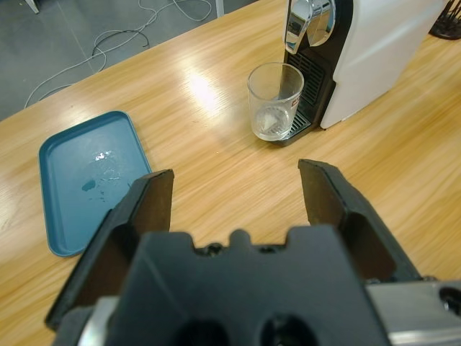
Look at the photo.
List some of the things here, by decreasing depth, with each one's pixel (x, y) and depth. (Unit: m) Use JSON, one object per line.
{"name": "blue tray", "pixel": [87, 168], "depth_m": 0.365}
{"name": "clear glass cup", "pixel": [274, 89], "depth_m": 0.323}
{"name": "white coffee machine", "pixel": [348, 53], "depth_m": 0.237}

